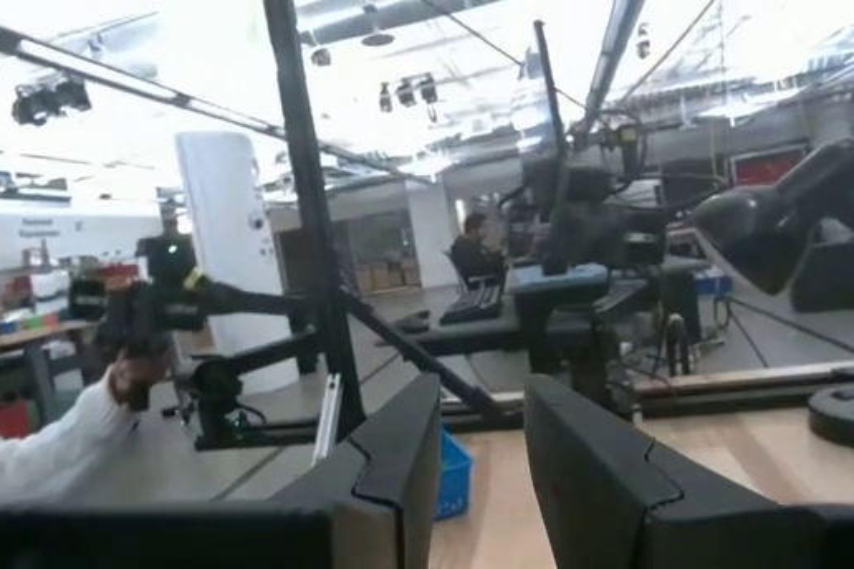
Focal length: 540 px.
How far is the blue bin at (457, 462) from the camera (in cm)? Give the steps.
Actual size ~ 8.1 cm
Edge pixels: (452, 516), (458, 442)
Size in the image = sqrt((458 - 452)**2 + (516 - 442)**2) = 74 px
Depth = focal length * actual size / size in the image = 540 * 8.1 / 74 = 59.1 cm
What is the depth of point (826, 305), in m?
3.670
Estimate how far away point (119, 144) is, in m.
4.604
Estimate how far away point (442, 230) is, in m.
4.614
